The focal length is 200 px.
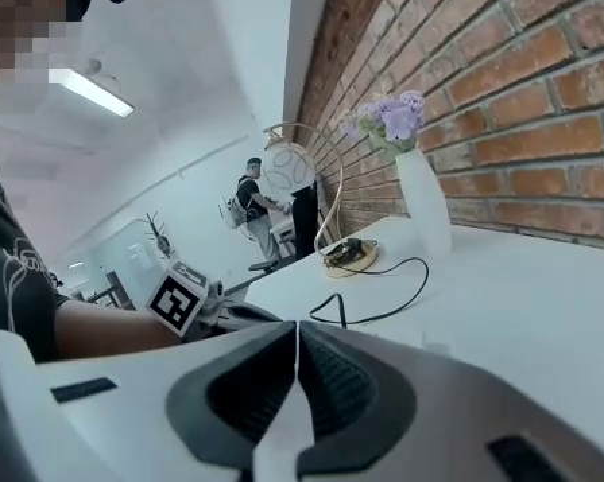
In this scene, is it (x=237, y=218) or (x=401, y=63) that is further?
(x=237, y=218)

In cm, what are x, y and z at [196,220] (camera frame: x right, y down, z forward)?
(-159.9, -30.0, 284.2)

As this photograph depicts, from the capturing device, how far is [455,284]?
281 mm

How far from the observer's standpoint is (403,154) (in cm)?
33.3

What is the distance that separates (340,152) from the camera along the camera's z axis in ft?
3.070

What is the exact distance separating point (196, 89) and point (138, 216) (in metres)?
2.247

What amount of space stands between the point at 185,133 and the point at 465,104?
3.419 m

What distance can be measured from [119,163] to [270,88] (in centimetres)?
329.0

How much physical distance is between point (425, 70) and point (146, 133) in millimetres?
3793

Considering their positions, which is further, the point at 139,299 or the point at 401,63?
the point at 139,299

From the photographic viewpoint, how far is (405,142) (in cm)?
31.5

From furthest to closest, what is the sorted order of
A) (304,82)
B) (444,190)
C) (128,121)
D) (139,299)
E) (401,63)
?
(139,299)
(128,121)
(304,82)
(444,190)
(401,63)

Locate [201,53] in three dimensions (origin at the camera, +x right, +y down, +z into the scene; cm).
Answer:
(-127.5, -237.5, 180.1)

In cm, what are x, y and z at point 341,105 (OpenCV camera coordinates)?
(15.8, -52.3, 68.4)

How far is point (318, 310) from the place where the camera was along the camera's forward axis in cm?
41.0

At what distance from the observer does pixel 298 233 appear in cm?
138.6

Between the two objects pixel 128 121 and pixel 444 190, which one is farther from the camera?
pixel 128 121

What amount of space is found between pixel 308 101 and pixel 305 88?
0.271 feet

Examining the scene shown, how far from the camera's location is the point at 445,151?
1.220ft

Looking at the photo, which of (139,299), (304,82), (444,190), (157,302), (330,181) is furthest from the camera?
(139,299)

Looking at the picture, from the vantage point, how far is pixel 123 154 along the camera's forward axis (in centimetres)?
251.1

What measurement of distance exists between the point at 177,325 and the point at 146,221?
348.0 centimetres

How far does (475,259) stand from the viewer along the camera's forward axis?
30.2 centimetres
